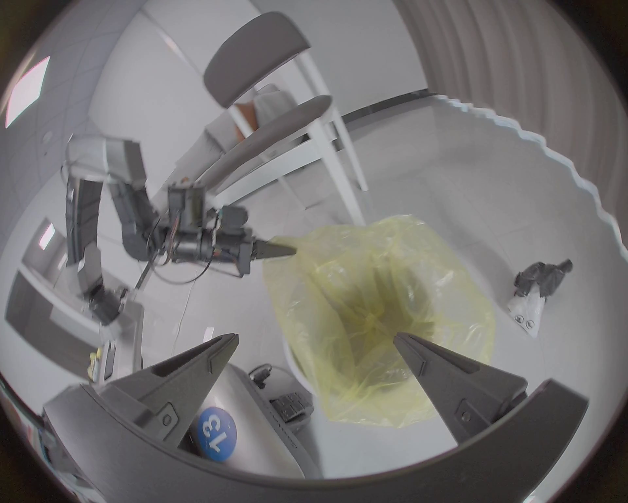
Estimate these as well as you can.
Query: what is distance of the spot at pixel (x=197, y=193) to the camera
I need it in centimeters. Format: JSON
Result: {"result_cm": 19.3}
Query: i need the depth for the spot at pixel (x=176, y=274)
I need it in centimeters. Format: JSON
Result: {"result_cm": 142.5}
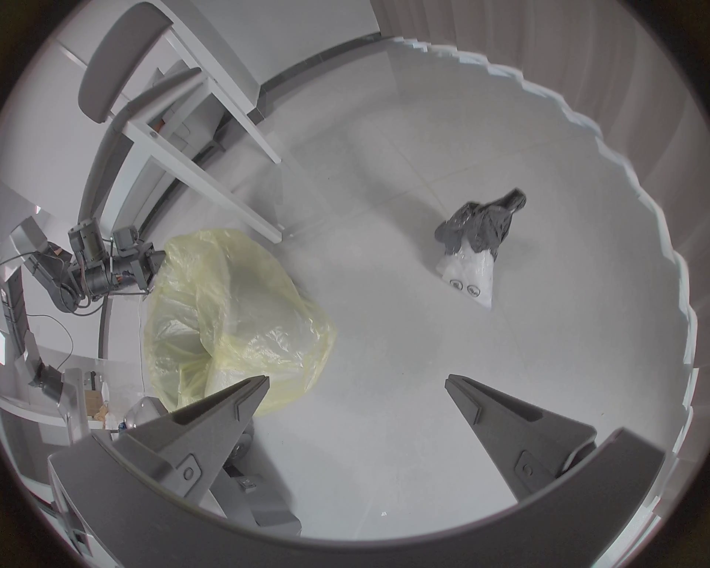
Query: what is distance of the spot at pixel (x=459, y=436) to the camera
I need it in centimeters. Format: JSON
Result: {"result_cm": 25.0}
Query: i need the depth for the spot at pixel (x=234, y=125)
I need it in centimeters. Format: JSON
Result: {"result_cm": 108.6}
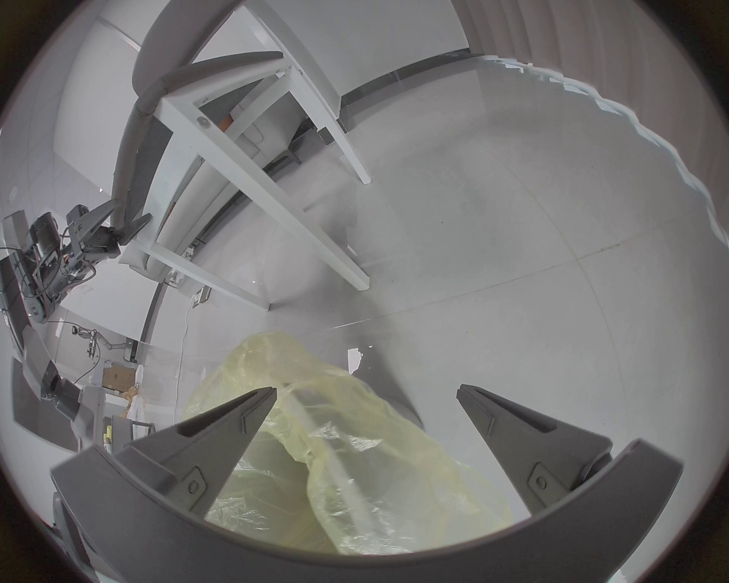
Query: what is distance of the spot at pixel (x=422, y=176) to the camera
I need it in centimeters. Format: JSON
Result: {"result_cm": 45.7}
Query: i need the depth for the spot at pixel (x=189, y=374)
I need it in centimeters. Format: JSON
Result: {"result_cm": 68.2}
